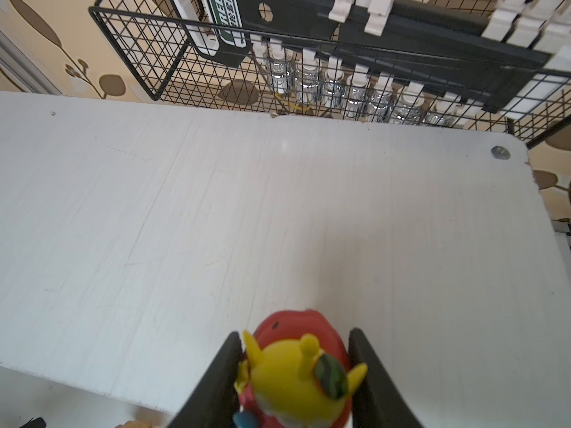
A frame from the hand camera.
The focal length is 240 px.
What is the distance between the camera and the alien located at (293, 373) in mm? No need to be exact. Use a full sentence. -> In camera coordinates, the alien located at (293, 373) has a depth of 66 mm.
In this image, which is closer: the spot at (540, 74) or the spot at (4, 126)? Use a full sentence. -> Between the spot at (540, 74) and the spot at (4, 126), the one more in the foreground is the spot at (540, 74).
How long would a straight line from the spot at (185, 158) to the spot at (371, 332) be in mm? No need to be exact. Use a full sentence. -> Measured point to point, the spot at (185, 158) and the spot at (371, 332) are 179 mm apart.
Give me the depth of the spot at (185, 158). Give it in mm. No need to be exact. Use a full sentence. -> The camera is separated from the spot at (185, 158) by 199 mm.
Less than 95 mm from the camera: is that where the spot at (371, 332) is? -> No.
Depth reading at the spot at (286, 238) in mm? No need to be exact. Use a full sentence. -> The photo places the spot at (286, 238) at a depth of 158 mm.
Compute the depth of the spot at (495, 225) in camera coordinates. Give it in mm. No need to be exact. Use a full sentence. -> The spot at (495, 225) lies at roughly 148 mm from the camera.
